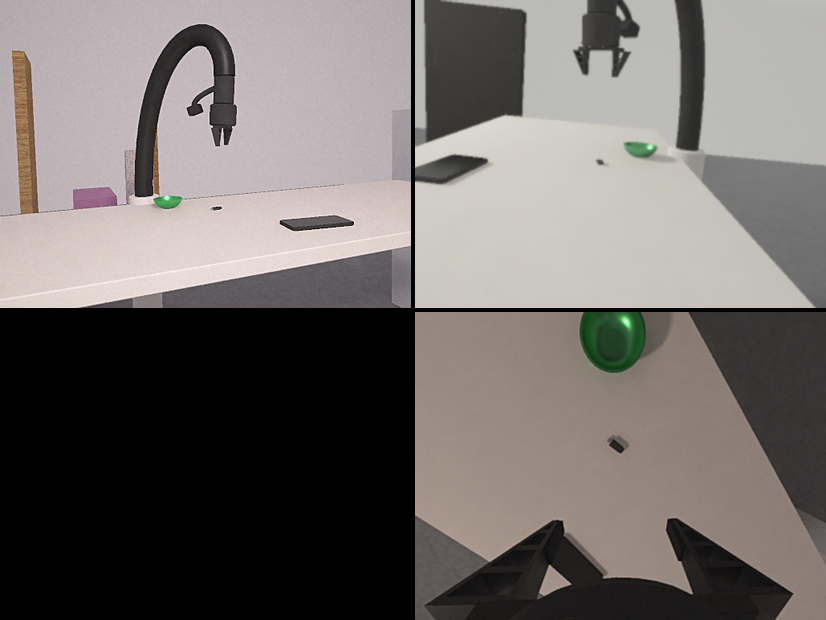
Depth estimate for the bowl seen at [613, 339], please. (Unit: mm)
=> 205 millimetres
How far is the bowl seen at [613, 339] located from the phone seen at [574, 564], in mm?
=> 403 millimetres
I'd like to know which is nearer the camera: the plug seen at [615, 445] or the phone seen at [574, 564].
=> the plug
What depth would a depth sensor at the camera report for point [791, 432], in mm?
=> 1084 millimetres
ok so point [808, 486] and point [549, 578], which one is further away from the camera in this shot
=> point [808, 486]
